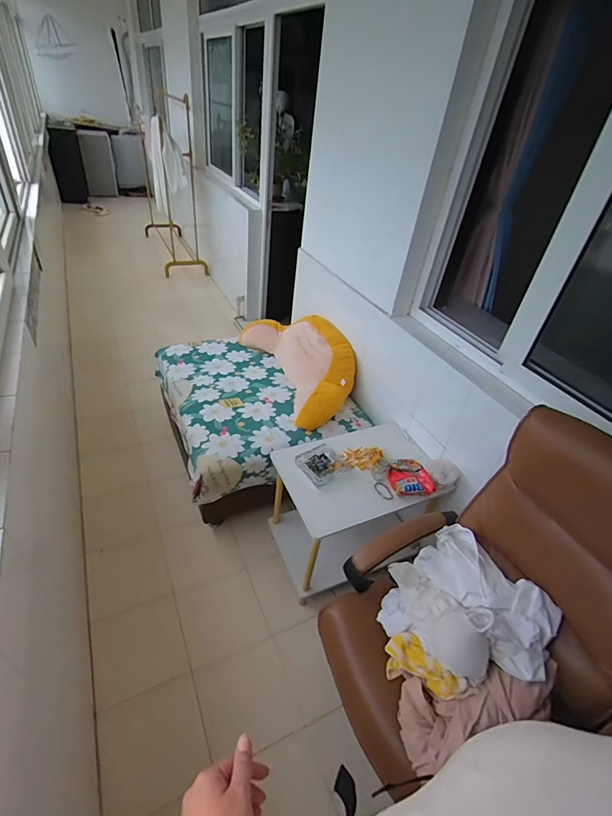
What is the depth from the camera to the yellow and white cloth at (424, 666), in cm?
93.4
